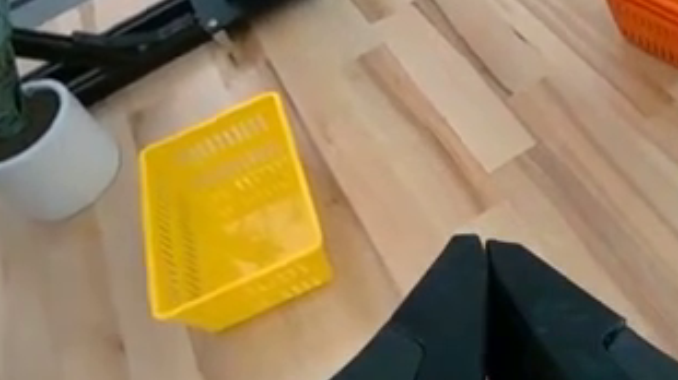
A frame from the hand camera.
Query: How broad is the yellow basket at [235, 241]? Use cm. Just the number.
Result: 12.0
